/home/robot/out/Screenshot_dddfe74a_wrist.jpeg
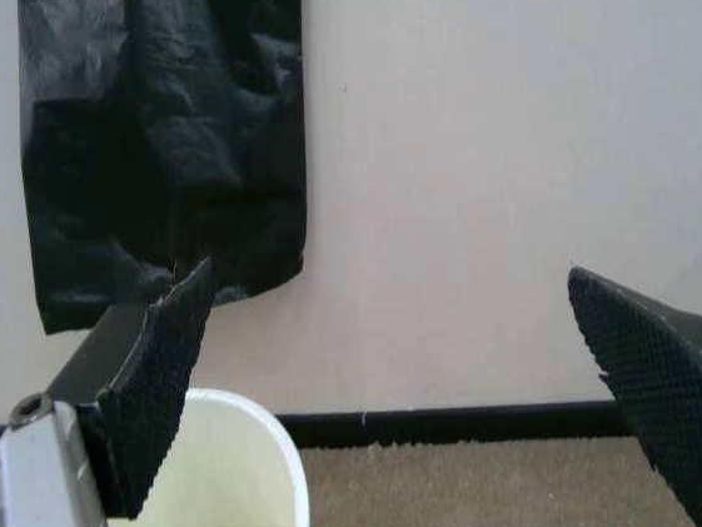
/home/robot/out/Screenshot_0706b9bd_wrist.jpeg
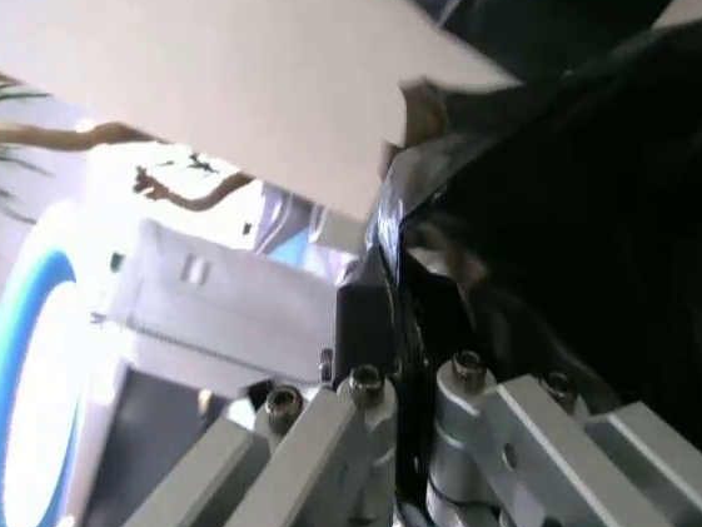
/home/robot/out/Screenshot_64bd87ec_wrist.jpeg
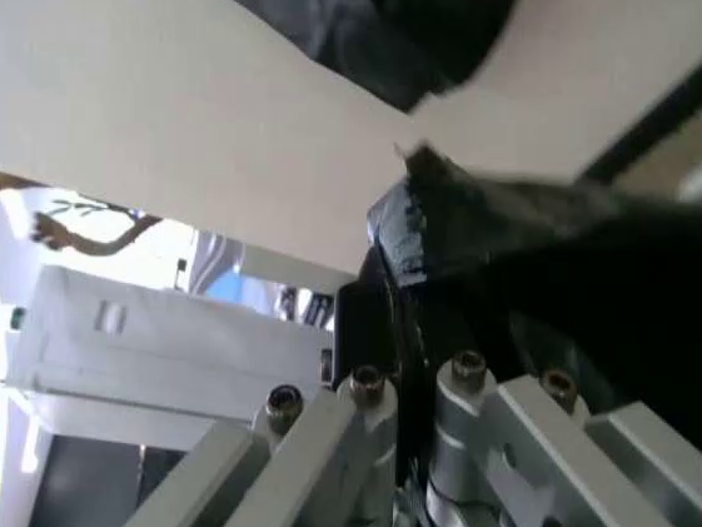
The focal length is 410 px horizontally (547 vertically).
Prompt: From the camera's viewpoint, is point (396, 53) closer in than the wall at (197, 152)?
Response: yes

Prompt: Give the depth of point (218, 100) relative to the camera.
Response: About 56.2 centimetres from the camera.

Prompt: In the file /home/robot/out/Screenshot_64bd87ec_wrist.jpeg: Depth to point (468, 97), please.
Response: About 54.0 centimetres.

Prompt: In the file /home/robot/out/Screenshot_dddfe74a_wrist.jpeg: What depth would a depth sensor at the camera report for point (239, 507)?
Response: Roughly 38.8 centimetres.

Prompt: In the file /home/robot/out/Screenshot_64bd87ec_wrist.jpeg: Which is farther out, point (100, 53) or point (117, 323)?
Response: I think point (117, 323).

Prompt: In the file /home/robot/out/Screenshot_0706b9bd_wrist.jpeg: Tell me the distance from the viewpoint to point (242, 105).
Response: That's 65.5 centimetres.

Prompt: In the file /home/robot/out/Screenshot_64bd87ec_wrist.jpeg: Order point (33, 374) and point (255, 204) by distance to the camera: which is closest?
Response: Point (255, 204) is closest.

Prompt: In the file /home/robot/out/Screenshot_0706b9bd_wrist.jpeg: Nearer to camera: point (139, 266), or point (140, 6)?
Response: Point (140, 6) is the nearer one.

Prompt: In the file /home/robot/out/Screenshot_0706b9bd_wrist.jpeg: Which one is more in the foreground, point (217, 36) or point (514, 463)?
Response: The closer one is point (514, 463).

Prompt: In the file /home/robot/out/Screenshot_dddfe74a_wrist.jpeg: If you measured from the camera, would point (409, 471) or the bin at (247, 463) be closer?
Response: The bin at (247, 463), it seems.

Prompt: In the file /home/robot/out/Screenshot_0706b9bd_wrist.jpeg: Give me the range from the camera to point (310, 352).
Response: Roughly 140.3 centimetres from the viewpoint.

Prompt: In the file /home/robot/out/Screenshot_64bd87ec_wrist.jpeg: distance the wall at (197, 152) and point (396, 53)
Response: Roughly 37.3 centimetres in a straight line.

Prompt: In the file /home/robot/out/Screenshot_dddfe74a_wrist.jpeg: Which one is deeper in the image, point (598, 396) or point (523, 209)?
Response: My answer is point (598, 396).

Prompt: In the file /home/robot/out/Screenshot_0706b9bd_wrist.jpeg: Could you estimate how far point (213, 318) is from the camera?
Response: 131.0 centimetres from the camera.

